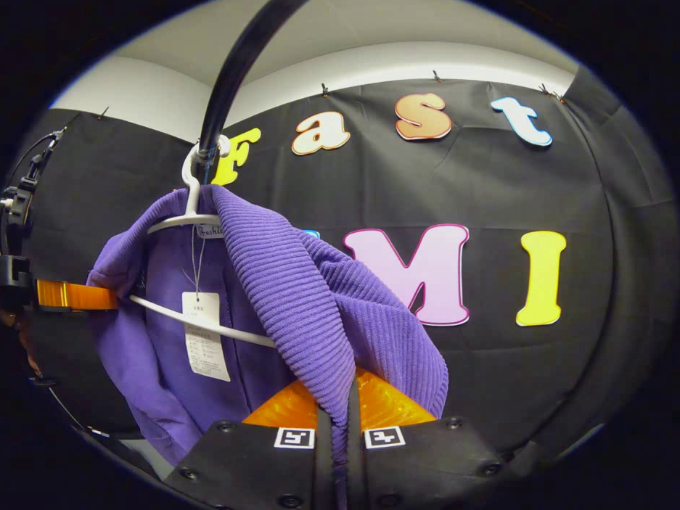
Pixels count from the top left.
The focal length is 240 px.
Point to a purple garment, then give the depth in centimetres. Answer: (321, 305), 10.5 cm
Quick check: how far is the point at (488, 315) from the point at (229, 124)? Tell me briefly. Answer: About 154.2 cm, straight-line.
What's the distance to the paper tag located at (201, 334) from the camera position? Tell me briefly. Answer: Approximately 15.0 cm.
